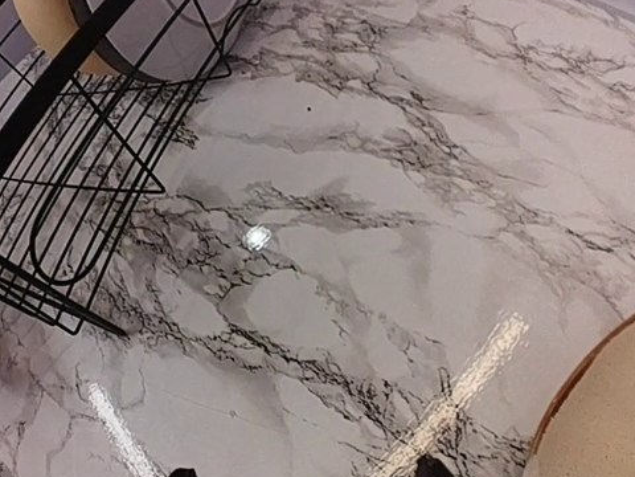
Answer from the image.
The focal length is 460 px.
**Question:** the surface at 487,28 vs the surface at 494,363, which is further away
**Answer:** The surface at 487,28.

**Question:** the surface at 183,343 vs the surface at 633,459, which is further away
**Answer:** The surface at 183,343.

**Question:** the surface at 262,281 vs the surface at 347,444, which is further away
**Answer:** The surface at 262,281.

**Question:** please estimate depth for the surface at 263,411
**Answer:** ~9.3 in.

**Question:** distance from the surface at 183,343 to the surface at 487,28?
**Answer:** ~13.1 in.

